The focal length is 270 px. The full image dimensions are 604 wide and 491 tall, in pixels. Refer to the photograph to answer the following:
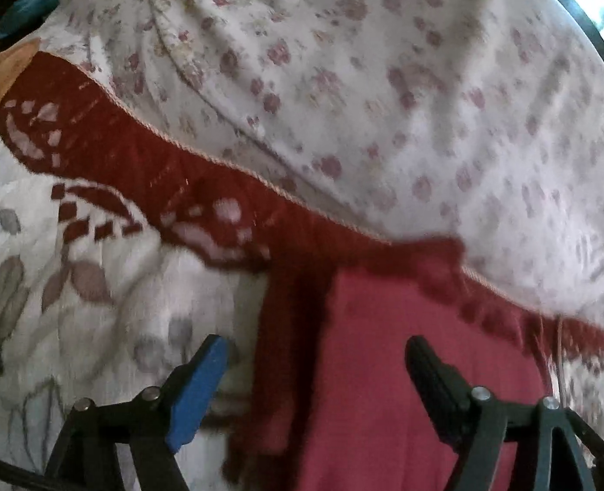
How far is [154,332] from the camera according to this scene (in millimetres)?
144

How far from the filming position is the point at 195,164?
270 millimetres

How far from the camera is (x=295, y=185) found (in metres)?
0.303

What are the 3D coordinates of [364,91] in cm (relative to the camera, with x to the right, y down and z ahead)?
(6.6, -16.9, 25.1)

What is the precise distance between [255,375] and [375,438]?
83mm

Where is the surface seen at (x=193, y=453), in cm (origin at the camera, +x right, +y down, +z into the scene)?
(-6.7, 12.0, 11.2)

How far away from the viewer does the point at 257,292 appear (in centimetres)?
20.1

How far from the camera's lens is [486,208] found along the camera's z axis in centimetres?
29.4

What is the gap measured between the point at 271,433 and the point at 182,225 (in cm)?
17.0

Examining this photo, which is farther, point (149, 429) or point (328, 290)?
point (328, 290)

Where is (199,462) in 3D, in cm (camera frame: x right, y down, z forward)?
(-6.3, 12.5, 10.9)

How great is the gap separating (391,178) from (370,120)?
0.232 feet

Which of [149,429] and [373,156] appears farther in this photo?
[373,156]

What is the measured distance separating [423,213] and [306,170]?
150 mm

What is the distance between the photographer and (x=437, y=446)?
134 millimetres

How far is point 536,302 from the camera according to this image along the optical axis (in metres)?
0.368

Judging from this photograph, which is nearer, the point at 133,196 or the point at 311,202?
the point at 133,196

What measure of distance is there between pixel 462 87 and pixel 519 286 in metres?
0.342

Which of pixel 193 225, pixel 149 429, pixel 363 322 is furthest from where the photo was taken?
pixel 193 225

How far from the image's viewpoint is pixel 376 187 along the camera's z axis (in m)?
0.291

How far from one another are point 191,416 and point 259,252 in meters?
0.167

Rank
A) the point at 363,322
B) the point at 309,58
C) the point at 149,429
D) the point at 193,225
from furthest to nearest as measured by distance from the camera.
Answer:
the point at 309,58 → the point at 193,225 → the point at 363,322 → the point at 149,429

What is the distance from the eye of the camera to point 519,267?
33.0 centimetres
